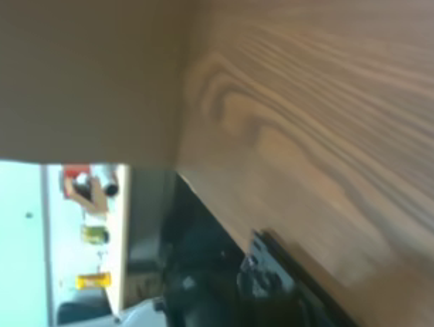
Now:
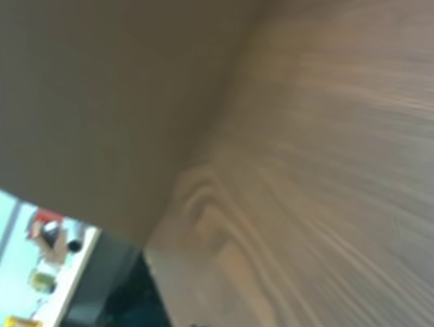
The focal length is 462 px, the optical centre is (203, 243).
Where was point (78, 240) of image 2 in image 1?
[113, 183]
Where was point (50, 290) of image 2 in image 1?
[105, 240]
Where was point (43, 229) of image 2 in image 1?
[75, 184]
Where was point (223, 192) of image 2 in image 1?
[238, 73]
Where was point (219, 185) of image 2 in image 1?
[231, 67]
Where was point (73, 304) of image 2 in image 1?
[131, 245]
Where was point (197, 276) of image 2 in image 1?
[241, 177]
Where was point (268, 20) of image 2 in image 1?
out of view
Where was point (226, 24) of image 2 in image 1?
out of view
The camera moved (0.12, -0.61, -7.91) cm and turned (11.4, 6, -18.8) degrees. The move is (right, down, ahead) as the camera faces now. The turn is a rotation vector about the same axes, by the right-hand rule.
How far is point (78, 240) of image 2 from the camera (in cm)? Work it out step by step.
Same point in image 1: (113, 183)
Lens distortion: small
Corrected for the turn = (113, 183) rotated by (-11.4, -6, 18.8) degrees = (73, 239)
Parallax in x = 73 - 78 = -5 px, too small to triangulate
Estimated depth: about 211.7 cm
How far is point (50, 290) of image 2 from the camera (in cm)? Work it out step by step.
Same point in image 1: (105, 240)
Lens distortion: small
Corrected for the turn = (105, 240) rotated by (-11.4, -6, 18.8) degrees = (44, 291)
Parallax in x = 44 - 50 = -6 px, too small to triangulate
Estimated depth: about 231.0 cm
